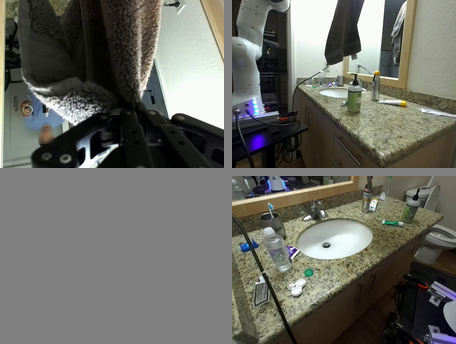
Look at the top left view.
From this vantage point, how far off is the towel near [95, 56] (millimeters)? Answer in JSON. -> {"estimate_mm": 144}
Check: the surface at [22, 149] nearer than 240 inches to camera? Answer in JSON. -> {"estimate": true}
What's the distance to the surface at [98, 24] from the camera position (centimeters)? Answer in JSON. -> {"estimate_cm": 14.0}
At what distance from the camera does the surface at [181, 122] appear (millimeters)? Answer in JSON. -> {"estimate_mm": 120}
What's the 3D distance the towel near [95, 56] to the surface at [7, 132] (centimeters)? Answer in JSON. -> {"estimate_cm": 321.0}
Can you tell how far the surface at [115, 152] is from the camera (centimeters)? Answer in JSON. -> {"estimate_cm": 9.1}
